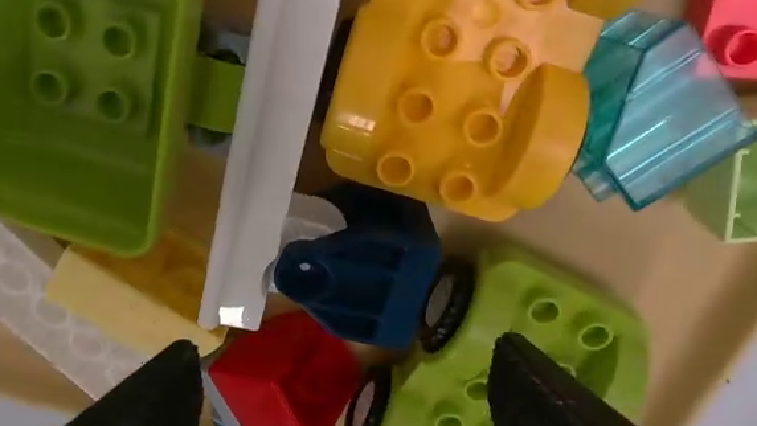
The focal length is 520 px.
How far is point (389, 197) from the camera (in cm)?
14.6
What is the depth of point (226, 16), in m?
0.143
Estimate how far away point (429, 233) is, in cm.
13.2
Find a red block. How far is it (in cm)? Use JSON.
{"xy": [289, 383], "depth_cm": 15.8}
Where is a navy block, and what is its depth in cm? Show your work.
Location: (367, 271)
Edge pixels: (293, 241), (431, 287)
Size in pixels = √((431 - 293)² + (287 - 241)²) = 145 px
Real size ≈ 3.7 cm
Distance = focal length · real size / size in pixels = 520 · 3.7 / 145 = 13.3 cm
